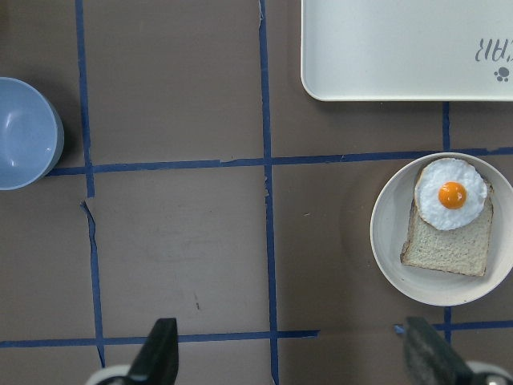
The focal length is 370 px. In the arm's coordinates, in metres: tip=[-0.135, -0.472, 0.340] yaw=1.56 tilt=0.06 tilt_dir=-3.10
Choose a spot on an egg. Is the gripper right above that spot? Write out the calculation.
Egg: pixel (451, 190)
Going straight down, the gripper lands at: (269, 223)
Offset right in the picture ~ 0.230 m
Offset up in the picture ~ 0.043 m
Picture right, in the arm's axes = (cos(yaw), sin(yaw)) = (cos(1.56), sin(1.56)) = (0.011, 1.000)
Picture up, in the arm's axes = (-sin(yaw), cos(yaw)) = (-1.000, 0.011)
Move = offset right * picture right + offset up * picture up = 0.230 * (0.011, 1.000) + 0.043 * (-1.000, 0.011) = (-0.040, 0.230) m
Target = tip + move = (-0.135, -0.472) + (-0.040, 0.230) = (-0.175, -0.242) m
Length of the move = sqrt((-0.040)**2 + 0.230**2) = 0.233 m
Lined up (within 0.02 m)? 0.233 >= 0.02, so no
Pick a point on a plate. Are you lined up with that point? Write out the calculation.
Plate: pixel (430, 286)
Going straight down, the gripper lands at: (269, 223)
Offset right in the picture ~ 0.215 m
Offset up in the picture ~ -0.087 m
Picture right, in the arm's axes = (cos(yaw), sin(yaw)) = (cos(1.56), sin(1.56)) = (0.011, 1.000)
Picture up, in the arm's axes = (-sin(yaw), cos(yaw)) = (-1.000, 0.011)
Move = offset right * picture right + offset up * picture up = 0.215 * (0.011, 1.000) + (-0.087) * (-1.000, 0.011) = (0.089, 0.214) m
Target = tip + move = (-0.135, -0.472) + (0.089, 0.214) = (-0.046, -0.258) m
Length of the move = sqrt(0.089**2 + 0.214**2) = 0.232 m
Lined up (within 0.02 m)? 0.232 >= 0.02, so no
